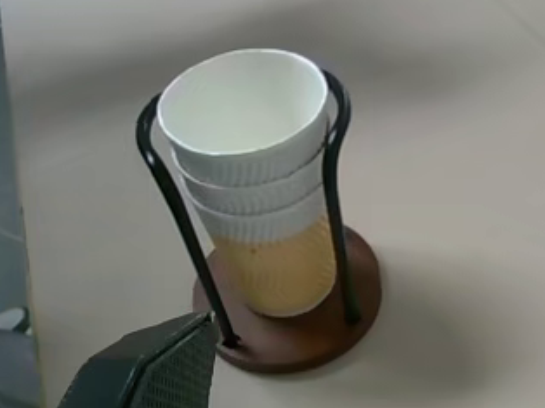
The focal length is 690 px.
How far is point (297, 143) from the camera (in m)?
0.265
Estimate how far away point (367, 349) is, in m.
0.358
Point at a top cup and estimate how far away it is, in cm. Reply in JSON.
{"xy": [256, 87], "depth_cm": 29.6}
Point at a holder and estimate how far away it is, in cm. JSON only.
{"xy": [266, 344], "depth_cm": 35.5}
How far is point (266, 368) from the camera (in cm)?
34.9
